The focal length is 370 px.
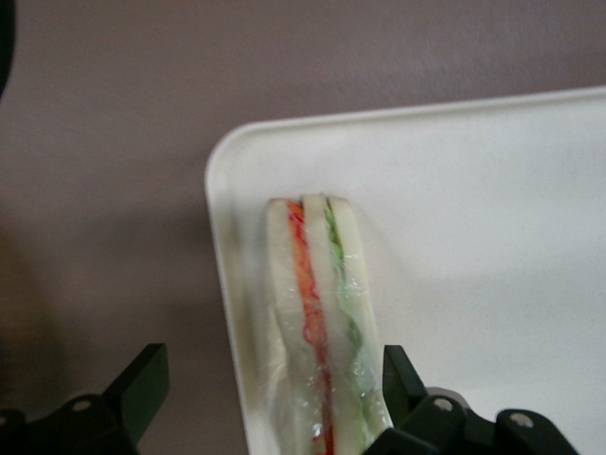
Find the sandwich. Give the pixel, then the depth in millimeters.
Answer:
(317,313), 175 millimeters

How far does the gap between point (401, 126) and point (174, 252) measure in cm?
15.6

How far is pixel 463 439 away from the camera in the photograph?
0.10m

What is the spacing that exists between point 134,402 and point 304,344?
7.5 centimetres

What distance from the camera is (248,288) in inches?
9.10

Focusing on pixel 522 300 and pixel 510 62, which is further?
pixel 522 300

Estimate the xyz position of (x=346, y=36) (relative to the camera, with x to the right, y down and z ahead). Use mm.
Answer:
(22, -106, 198)

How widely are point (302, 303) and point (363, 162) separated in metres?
0.09

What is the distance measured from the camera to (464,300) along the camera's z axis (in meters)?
0.22

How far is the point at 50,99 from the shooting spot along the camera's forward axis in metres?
0.21

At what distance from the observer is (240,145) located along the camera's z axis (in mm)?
211

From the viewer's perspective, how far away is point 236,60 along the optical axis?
0.20 m

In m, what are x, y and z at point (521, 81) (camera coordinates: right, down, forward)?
(0.117, -0.082, 0.198)

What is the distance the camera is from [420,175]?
21.0 centimetres

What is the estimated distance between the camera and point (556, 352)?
0.749 ft

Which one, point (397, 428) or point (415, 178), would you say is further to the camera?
point (415, 178)

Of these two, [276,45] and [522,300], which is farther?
[522,300]

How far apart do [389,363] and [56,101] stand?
0.760ft

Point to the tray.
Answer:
(492,238)
